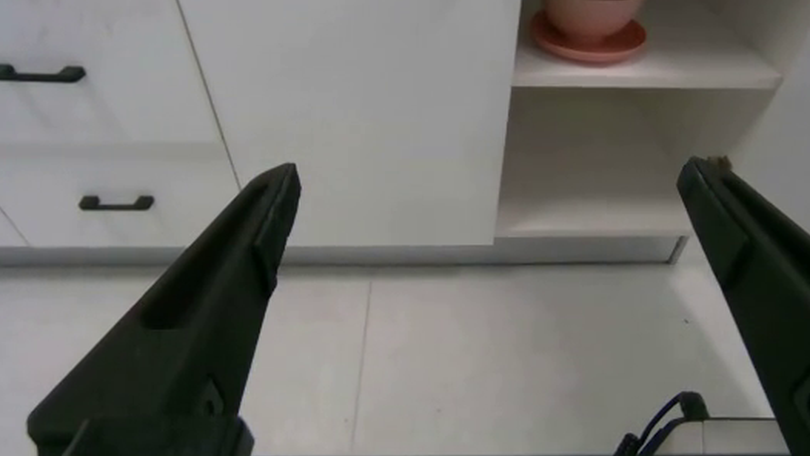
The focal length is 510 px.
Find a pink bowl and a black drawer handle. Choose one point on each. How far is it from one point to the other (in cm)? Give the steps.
Pink bowl: pixel (576, 8), depth: about 67.7 cm
Black drawer handle: pixel (91, 204), depth: about 74.2 cm
Difference in the image plane: about 74.9 cm
Depth difference = 74.2 - 67.7 = 6.5 cm
Total distance = sqrt(difference in the image plane^2 + depth difference^2) = sqrt(74.9^2 + 6.5^2) = 75.2 cm
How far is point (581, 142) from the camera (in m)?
1.001
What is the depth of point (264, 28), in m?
0.588
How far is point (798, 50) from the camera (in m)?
0.656
